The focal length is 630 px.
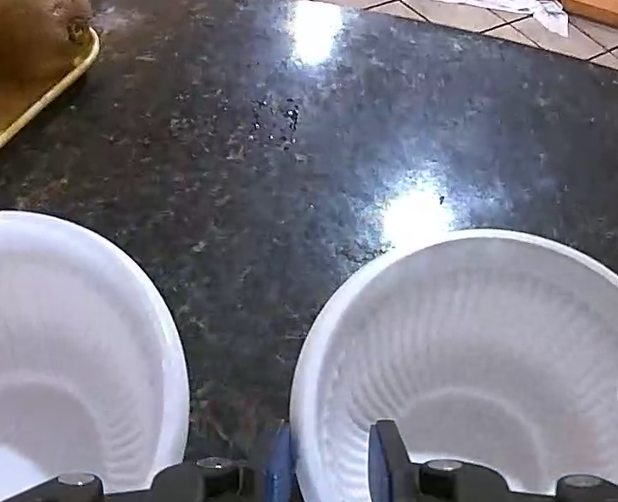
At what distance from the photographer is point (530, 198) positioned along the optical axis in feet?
0.966

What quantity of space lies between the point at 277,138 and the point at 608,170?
17.7 cm

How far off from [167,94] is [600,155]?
23.3cm

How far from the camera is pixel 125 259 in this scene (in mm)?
180

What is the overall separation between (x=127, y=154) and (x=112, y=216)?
37 millimetres

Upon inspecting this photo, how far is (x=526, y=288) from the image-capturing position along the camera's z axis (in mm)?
197

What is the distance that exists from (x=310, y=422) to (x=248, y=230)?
0.132 m

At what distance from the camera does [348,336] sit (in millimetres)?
178

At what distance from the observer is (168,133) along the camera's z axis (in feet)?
0.970

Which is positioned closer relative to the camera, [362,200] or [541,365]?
[541,365]

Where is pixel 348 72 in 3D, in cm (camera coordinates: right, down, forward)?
(2.1, -9.7, 33.4)

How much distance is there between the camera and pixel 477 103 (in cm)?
33.2

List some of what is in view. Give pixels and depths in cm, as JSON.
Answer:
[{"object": "tray", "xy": [31, 103], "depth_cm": 29.2}]

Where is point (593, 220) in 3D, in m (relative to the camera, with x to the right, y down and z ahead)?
(0.141, -0.017, 0.292)

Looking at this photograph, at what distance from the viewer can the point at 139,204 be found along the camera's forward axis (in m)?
0.269

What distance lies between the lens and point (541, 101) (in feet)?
1.119

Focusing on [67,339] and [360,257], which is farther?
[360,257]

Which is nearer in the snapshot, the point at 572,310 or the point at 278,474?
the point at 278,474
